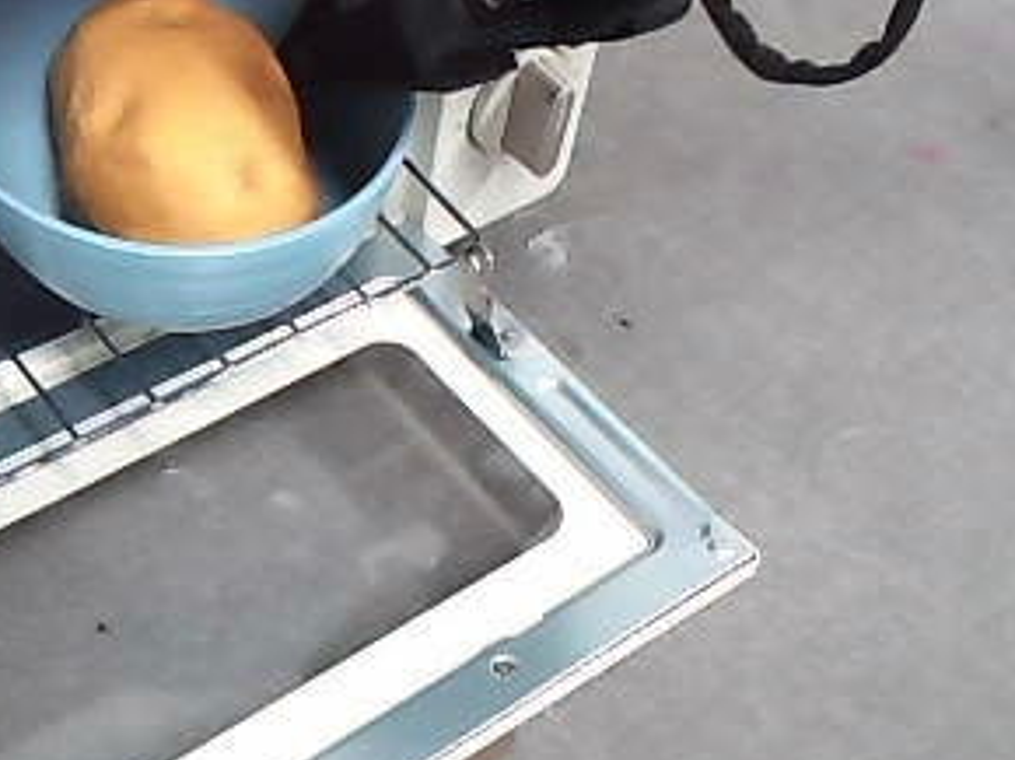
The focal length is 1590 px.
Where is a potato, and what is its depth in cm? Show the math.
Position in the image: (180, 113)
Edge pixels: (59, 140), (291, 89)
Size in the image = √((291 − 59)² + (140 − 89)²) = 238 px
Actual size ≈ 6.1 cm
Depth = focal length × actual size ÷ size in the image = 1590 × 6.1 ÷ 238 = 40.8 cm
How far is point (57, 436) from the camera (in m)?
0.456
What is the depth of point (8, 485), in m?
0.452
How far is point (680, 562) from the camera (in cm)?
44.6
